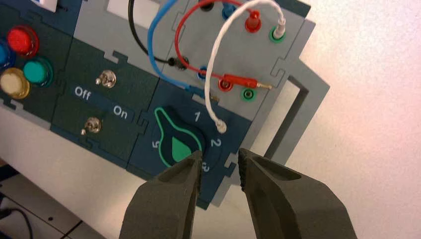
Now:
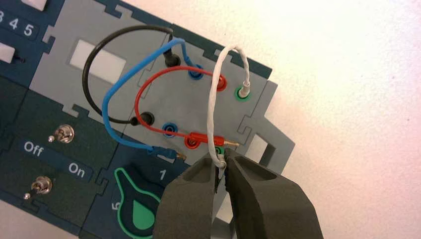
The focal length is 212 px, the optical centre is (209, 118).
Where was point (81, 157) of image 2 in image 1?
[123, 100]
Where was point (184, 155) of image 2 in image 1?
[217, 98]
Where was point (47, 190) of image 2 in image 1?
[97, 129]
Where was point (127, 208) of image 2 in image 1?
[166, 144]
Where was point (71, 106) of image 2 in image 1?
[111, 52]
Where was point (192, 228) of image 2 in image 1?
on the gripper
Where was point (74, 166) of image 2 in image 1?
[118, 108]
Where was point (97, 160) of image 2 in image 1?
[137, 102]
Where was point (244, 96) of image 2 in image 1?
[278, 37]
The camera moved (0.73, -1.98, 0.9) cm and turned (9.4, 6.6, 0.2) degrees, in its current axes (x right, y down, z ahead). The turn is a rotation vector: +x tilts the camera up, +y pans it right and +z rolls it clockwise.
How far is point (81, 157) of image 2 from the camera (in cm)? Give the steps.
Match in image 1: (123, 100)
Lens distortion: small
Corrected for the turn = (123, 100) rotated by (-9.4, -6.6, -0.2) degrees = (93, 135)
Shift in y = 135 - 157 = -22 px
Pixels from centre = 135 - 118 = 17 px
Depth = (focal length × move down - pixels from centre × move ahead) / shift = (212 × (-1.98) - 17 × 0.9) / (-22) = (-419.76 - 15.3) / (-22) = -435.06 / (-22) = 19.8 cm
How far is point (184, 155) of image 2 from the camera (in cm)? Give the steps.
Match in image 1: (217, 98)
Lens distortion: small
Corrected for the turn = (217, 98) rotated by (-9.4, -6.6, -0.2) degrees = (192, 133)
Shift in y = 133 - 155 = -22 px
Pixels from centre = 133 - 118 = 15 px
Depth = (focal length × move down - pixels from centre × move ahead) / shift = (212 × (-1.98) - 15 × 0.9) / (-22) = (-419.76 - 13.5) / (-22) = -433.26 / (-22) = 19.7 cm
